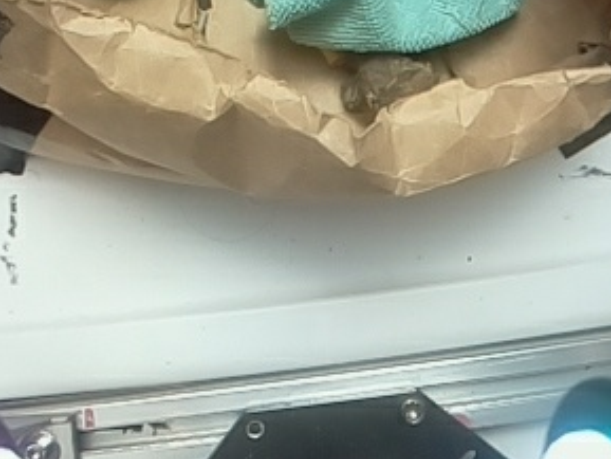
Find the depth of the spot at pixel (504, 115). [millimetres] approximately 190 mm
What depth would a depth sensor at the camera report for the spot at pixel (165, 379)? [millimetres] approximately 281 mm
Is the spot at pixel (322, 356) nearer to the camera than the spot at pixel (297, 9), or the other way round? the spot at pixel (297, 9)
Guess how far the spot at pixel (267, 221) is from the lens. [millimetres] approximately 282 mm
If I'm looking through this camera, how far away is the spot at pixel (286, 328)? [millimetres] approximately 282 mm
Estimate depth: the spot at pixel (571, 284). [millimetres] approximately 286 mm
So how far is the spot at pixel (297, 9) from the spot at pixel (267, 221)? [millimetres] approximately 87 mm
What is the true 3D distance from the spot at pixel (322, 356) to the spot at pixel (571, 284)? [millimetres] approximately 105 mm
